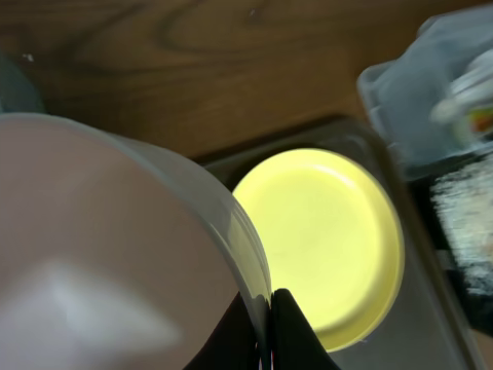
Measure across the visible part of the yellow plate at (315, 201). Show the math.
Real size ≈ 18.6 cm
Edges: (293, 150), (368, 333)
Apparent size = sqrt((368 - 293)^2 + (333 - 150)^2) = 198 px
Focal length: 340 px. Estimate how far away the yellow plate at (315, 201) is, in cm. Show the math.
Depth = focal length * real size / apparent size = 340 * 18.6 / 198 = 31.9 cm
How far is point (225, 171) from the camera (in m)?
0.314
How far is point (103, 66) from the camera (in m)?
0.306
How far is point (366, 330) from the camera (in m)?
0.309
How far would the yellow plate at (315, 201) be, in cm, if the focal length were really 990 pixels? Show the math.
Depth = focal length * real size / apparent size = 990 * 18.6 / 198 = 93.0 cm
